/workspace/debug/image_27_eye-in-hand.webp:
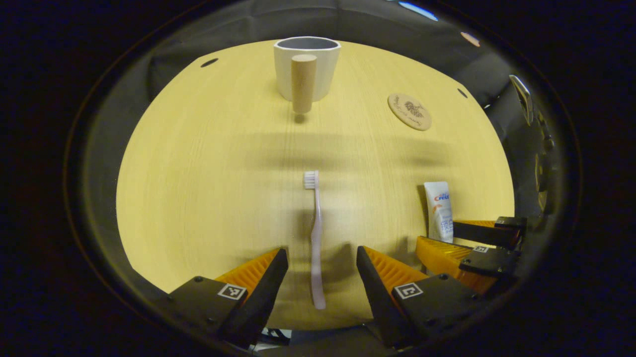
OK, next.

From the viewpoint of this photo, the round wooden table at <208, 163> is 6.5 inches away.
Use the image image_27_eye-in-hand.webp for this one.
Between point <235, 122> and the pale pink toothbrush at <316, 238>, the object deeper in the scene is point <235, 122>.
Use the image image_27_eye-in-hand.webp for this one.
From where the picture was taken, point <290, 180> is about 6.6 inches away.
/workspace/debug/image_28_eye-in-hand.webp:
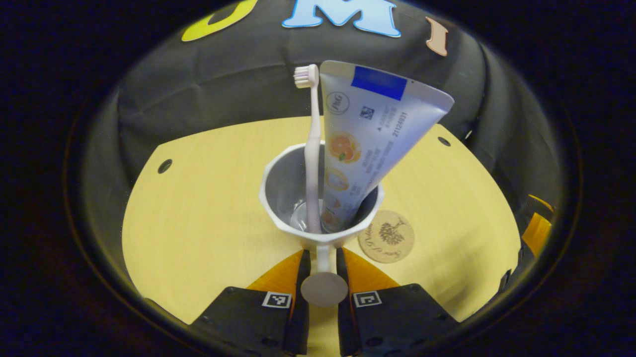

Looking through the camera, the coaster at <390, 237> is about 7.6 inches away.
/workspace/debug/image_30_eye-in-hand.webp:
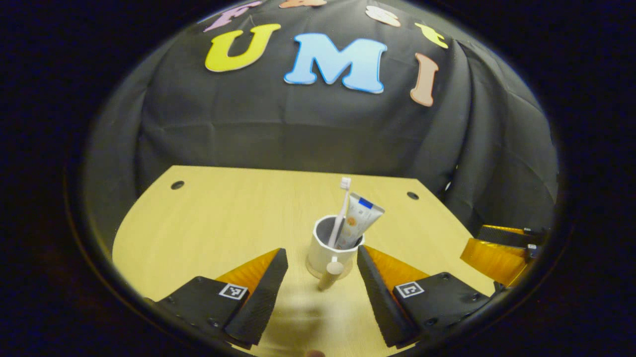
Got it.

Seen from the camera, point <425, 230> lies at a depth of 13.5 inches.
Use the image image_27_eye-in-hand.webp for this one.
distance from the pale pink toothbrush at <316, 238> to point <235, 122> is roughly 7.7 inches
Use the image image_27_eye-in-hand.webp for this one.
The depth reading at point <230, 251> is 5.5 inches.
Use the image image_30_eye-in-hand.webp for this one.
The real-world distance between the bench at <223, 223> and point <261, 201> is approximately 4.7 inches.
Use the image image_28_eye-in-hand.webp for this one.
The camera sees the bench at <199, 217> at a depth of 7.8 inches.
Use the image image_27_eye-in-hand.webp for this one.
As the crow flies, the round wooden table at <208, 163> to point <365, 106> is 9.5 inches.
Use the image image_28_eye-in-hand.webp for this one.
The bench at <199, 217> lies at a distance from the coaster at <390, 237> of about 11.5 inches.
